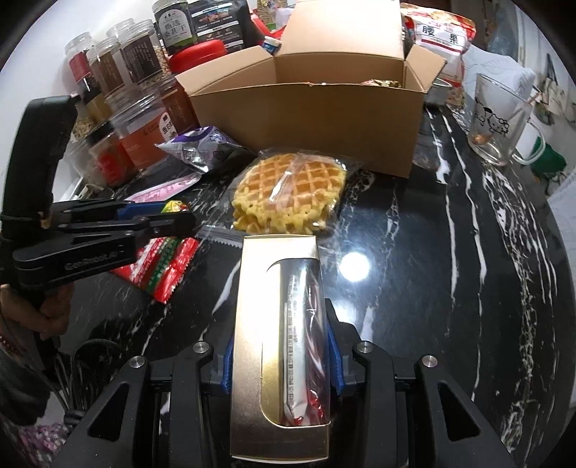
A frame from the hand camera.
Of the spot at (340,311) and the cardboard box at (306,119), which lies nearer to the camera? spot at (340,311)
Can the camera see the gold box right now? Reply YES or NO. YES
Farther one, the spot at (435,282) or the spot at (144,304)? spot at (144,304)
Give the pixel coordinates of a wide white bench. not in frame
